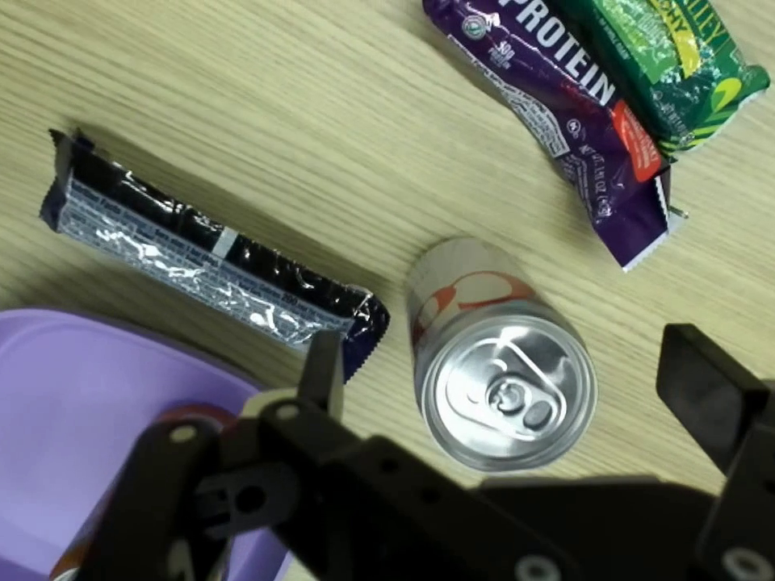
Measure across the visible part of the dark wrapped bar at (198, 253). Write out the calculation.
Physical span ≈ 15.6 cm
Opposite edges: (55, 173), (371, 351)
Apparent span = √((371 - 55)² + (351 - 173)²) = 363 px
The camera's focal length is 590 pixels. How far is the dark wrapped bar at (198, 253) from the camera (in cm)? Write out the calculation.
Distance from the camera = focal length · physical span / apparent span = 590 · 15.6 / 363 = 25.4 cm
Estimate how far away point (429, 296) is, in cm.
22.0
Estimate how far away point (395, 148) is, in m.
0.260
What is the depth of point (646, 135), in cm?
23.5
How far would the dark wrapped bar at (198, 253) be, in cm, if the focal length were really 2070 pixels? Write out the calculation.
Distance from the camera = focal length · physical span / apparent span = 2070 · 15.6 / 363 = 89.0 cm
